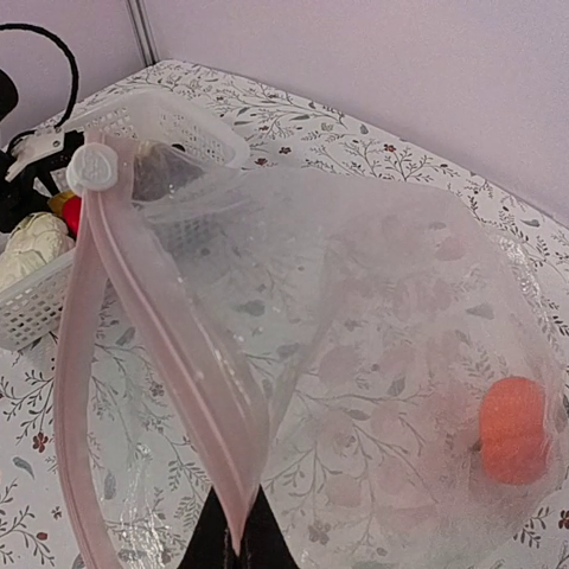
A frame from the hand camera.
**Report the distance the orange fruit lies ahead of the fingertips along the gripper's heading.**
Roughly 4.0 inches

**How far should the hand move laterally to line up with the orange fruit?**
Right: 8.2 inches

